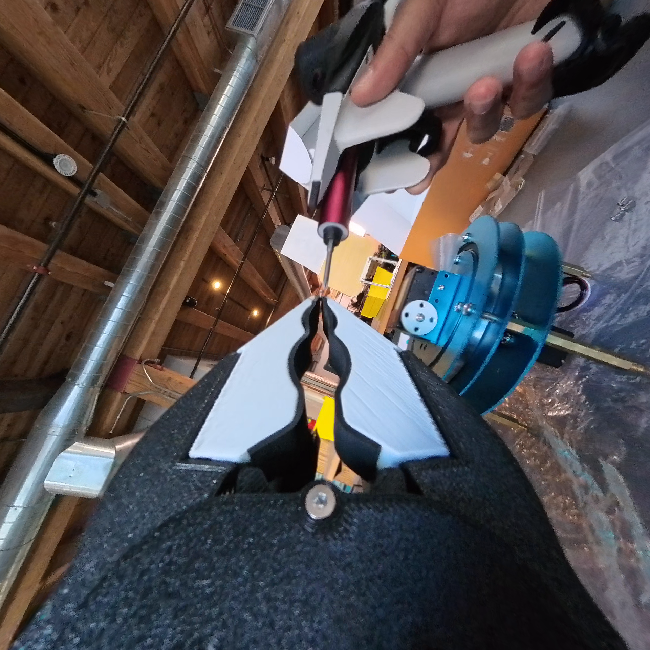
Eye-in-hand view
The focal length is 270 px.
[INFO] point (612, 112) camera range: 0.20 m
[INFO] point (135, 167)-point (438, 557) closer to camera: point (438, 557)
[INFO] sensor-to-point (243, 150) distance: 3.15 m
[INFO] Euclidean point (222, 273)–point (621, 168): 5.25 m
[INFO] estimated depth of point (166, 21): 2.41 m
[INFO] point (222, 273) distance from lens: 4.94 m
